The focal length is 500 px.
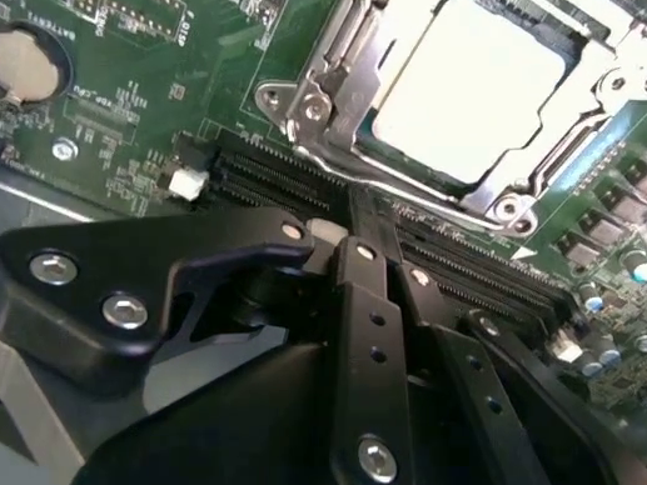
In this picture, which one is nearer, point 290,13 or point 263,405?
point 263,405

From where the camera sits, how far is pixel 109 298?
71 millimetres

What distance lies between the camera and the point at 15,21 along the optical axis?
0.14 m

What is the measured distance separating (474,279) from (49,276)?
0.15 metres

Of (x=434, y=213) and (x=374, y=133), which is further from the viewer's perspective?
(x=434, y=213)

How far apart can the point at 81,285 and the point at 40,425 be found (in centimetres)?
1.9

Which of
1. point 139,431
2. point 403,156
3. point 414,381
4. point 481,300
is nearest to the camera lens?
point 139,431

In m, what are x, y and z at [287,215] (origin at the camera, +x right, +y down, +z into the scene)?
(-0.008, -0.006, 0.115)

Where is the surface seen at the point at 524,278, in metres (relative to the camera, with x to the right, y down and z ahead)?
(0.074, 0.013, 0.180)

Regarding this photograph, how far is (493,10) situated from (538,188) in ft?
0.19

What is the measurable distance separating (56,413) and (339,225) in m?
0.10

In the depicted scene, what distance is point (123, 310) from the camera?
0.07 m

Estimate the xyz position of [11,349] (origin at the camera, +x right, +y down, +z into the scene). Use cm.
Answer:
(-4.3, 1.5, 6.8)

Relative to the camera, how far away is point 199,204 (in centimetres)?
15.7

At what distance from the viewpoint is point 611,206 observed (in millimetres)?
157

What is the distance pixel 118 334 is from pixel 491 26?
0.11 metres

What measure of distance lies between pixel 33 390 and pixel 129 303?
0.054 ft

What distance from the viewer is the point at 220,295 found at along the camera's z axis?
0.344 feet

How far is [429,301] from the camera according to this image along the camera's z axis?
11.6 centimetres

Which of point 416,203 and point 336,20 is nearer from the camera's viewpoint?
point 336,20

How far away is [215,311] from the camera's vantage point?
10.4cm

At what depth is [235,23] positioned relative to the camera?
13.5 centimetres

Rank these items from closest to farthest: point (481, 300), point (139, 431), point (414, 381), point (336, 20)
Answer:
point (139, 431)
point (414, 381)
point (336, 20)
point (481, 300)
